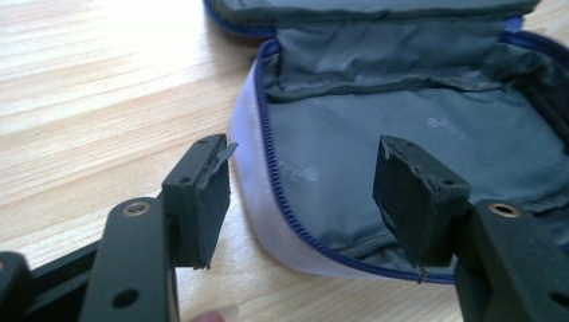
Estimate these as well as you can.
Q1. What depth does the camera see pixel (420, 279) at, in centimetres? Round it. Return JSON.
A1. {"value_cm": 9}

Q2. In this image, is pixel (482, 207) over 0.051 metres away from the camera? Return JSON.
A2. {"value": true}

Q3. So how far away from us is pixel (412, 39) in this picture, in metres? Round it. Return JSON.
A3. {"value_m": 0.18}

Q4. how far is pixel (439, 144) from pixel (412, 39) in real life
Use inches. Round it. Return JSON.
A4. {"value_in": 3}

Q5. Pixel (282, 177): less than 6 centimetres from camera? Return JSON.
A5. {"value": false}

